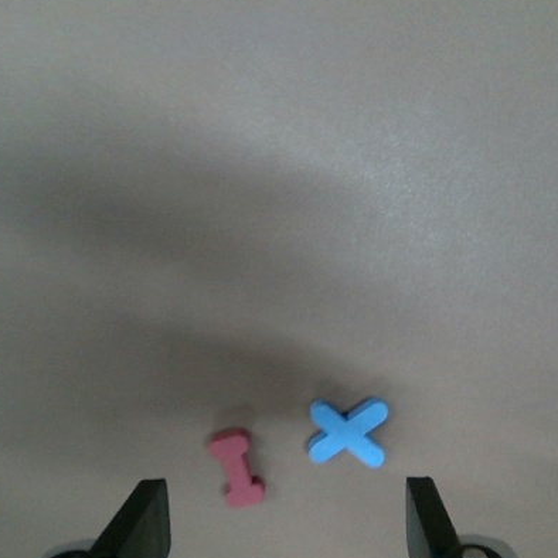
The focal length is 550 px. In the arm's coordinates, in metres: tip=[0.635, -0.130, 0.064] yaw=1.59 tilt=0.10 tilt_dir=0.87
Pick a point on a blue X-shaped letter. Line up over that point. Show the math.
Blue X-shaped letter: at (346, 431)
Going straight down, the gripper lands at: (284, 412)
Offset right in the picture ≈ 0.025 m
Offset up in the picture ≈ -0.006 m
Picture right, in the arm's axes = (cos(yaw), sin(yaw)) = (cos(1.59), sin(1.59)) = (-0.019, 1.000)
Picture up, in the arm's axes = (-sin(yaw), cos(yaw)) = (-1.000, -0.019)
Move = offset right * picture right + offset up * picture up = 0.025 * (-0.019, 1.000) + (-0.006) * (-1.000, -0.019) = (0.006, 0.025) m
New position = tip + move = (0.635, -0.130) + (0.006, 0.025) = (0.641, -0.105) m
Length of the move = sqrt(0.006^2 + 0.025^2) = 0.026 m
Lined up to begin with (within 0.02 m)? 0.026 >= 0.02, so no
